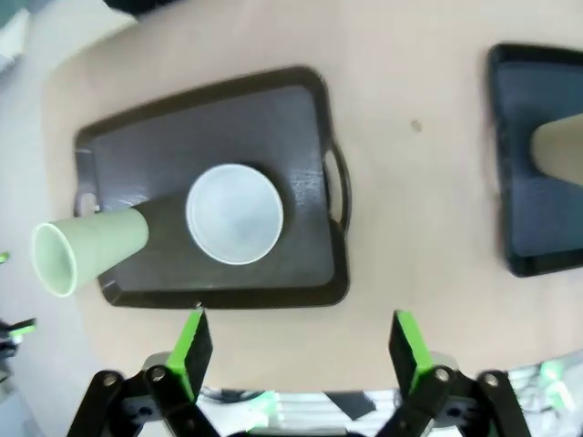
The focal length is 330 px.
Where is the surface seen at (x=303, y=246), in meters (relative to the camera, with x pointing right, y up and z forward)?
(0.009, -0.025, 0.411)

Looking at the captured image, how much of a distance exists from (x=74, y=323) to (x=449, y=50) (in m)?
2.27

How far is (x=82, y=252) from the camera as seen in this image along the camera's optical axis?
30.3 centimetres

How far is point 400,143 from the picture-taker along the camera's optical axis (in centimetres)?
36.7

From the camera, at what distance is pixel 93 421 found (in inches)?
2.72

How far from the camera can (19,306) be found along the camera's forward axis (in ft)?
6.02

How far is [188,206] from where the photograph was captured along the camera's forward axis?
370 mm

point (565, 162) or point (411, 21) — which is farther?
point (411, 21)

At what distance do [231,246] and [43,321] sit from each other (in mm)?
2310

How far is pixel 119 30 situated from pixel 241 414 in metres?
0.75

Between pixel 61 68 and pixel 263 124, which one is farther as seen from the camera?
pixel 61 68

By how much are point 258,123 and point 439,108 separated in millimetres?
220

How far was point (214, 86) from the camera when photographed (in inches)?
14.46

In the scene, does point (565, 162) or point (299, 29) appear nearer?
point (565, 162)

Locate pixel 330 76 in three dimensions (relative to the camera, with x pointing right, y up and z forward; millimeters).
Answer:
(41, 179, 365)

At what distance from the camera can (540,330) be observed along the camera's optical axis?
37.3 cm

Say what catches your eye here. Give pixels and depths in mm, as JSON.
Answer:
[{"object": "white bowl", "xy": [234, 214], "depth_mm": 400}]

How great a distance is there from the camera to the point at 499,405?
75mm
